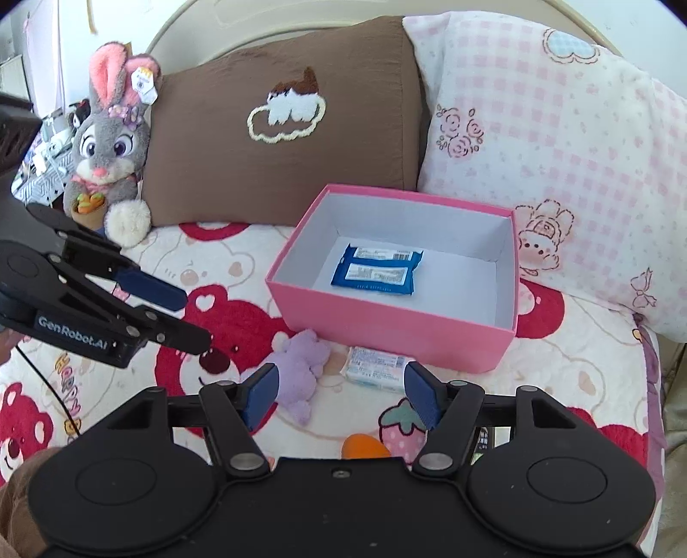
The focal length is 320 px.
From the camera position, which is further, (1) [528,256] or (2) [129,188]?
(2) [129,188]

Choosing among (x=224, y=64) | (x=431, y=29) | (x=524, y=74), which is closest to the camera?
(x=524, y=74)

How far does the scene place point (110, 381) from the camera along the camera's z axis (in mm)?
407

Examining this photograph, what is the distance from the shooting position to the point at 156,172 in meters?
0.59

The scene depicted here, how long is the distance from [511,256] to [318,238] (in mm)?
280

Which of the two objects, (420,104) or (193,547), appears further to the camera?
(420,104)

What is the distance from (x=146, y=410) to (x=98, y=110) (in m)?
0.75

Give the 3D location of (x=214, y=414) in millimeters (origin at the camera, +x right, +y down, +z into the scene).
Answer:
(-33, 31, 75)

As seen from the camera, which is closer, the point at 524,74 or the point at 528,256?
the point at 524,74

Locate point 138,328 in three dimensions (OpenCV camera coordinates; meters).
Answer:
(-0.098, 0.015, 0.133)

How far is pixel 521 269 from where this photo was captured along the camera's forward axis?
44.3cm

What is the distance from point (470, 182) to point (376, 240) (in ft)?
0.62

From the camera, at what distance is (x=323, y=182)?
0.48m

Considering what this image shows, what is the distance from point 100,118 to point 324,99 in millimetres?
508

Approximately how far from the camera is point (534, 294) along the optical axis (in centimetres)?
42.6

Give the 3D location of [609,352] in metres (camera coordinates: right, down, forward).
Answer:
(0.396, 0.081, 0.339)

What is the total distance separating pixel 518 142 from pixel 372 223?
0.858ft

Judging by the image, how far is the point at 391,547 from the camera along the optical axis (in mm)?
37

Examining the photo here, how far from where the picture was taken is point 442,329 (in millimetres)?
316

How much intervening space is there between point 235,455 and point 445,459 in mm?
43

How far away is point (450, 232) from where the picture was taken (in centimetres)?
46.0

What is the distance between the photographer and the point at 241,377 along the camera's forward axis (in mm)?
396

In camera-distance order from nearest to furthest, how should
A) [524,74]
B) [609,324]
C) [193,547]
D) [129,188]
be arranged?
[193,547]
[524,74]
[609,324]
[129,188]
